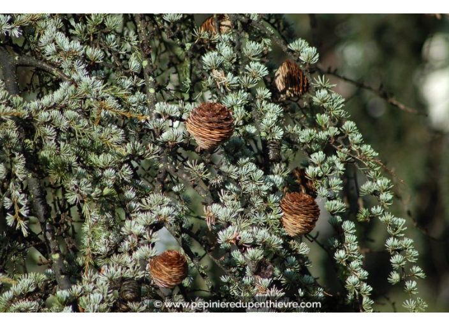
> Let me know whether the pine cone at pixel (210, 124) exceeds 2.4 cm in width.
yes
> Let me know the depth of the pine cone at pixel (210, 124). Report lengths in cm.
69.6 cm
